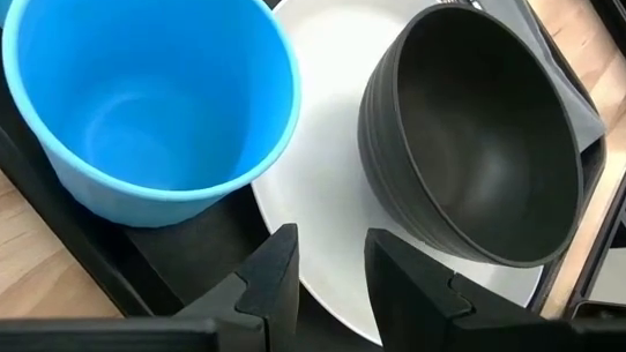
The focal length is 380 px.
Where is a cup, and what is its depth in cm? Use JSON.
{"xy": [146, 91], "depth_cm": 18.3}
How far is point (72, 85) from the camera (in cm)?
15.2
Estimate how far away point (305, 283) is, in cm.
19.6
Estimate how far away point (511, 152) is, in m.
0.249
